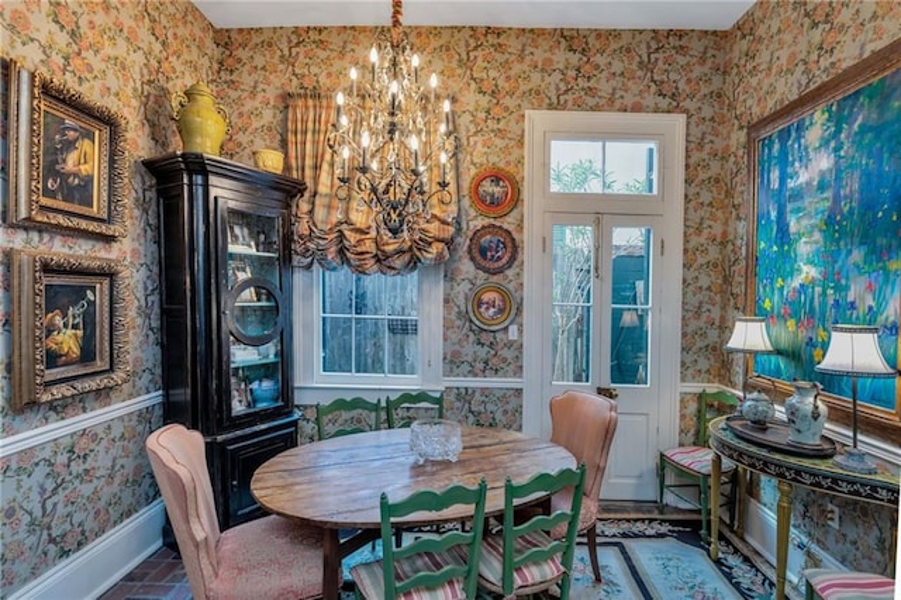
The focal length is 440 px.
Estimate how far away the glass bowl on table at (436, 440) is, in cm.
199.1
